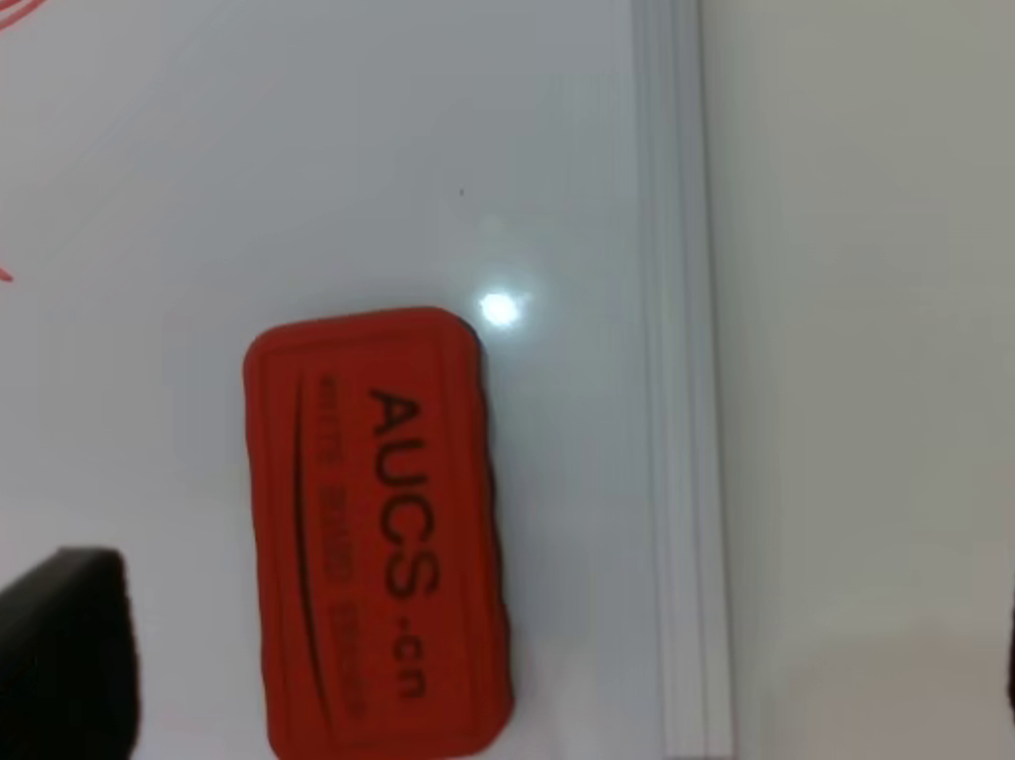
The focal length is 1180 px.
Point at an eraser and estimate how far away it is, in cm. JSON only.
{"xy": [376, 536], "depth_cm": 28.0}
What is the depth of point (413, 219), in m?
0.315
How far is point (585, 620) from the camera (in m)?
0.299
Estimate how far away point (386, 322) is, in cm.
28.9
